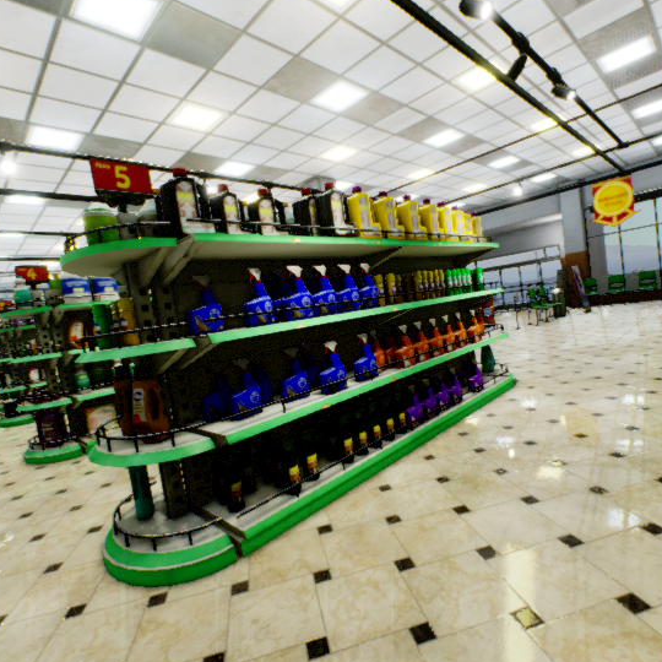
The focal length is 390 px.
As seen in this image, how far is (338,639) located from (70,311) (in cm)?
557

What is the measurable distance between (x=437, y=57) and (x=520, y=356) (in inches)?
207

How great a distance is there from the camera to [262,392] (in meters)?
2.92

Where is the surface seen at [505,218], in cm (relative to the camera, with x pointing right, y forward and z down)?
(784, 1742, -502)

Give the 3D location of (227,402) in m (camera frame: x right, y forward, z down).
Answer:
(-0.72, 2.75, 0.50)

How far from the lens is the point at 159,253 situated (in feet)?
7.53

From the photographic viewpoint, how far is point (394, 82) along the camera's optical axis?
663 cm

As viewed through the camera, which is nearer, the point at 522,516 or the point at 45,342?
the point at 522,516

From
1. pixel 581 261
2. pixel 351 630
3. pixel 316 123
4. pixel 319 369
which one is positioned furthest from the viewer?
pixel 581 261

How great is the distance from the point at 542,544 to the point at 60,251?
58.7 feet

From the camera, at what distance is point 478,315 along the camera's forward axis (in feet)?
17.0

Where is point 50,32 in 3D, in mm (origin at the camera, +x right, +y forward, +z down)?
(-3226, 4636, -3444)

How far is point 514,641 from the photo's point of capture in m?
1.51

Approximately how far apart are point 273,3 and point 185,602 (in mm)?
5832

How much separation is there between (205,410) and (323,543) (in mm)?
1144

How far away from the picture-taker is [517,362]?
6.82 meters

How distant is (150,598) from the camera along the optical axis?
2109 millimetres

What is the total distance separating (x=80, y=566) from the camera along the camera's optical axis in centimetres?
252

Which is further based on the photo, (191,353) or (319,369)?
(319,369)

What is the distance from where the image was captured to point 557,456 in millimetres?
3021

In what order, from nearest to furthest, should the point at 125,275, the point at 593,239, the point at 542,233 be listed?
the point at 125,275 < the point at 593,239 < the point at 542,233

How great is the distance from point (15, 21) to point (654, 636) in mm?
7177

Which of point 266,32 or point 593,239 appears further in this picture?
point 593,239
